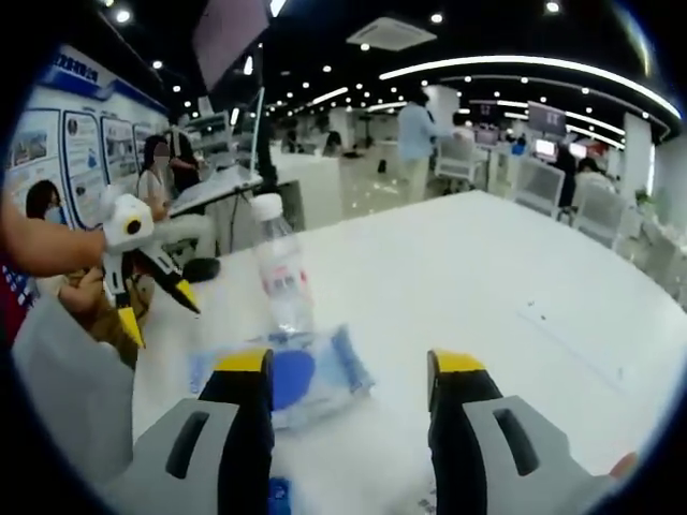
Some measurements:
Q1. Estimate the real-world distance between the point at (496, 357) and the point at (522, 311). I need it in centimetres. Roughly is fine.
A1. 11 centimetres.

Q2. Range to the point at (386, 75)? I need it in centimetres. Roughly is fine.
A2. 382 centimetres.

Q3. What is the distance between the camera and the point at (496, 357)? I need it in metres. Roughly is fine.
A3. 0.21 metres.

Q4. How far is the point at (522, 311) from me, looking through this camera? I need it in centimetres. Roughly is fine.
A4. 27 centimetres.

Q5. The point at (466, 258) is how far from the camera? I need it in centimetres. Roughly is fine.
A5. 41 centimetres.

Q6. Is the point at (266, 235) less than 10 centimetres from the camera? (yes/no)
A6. No.

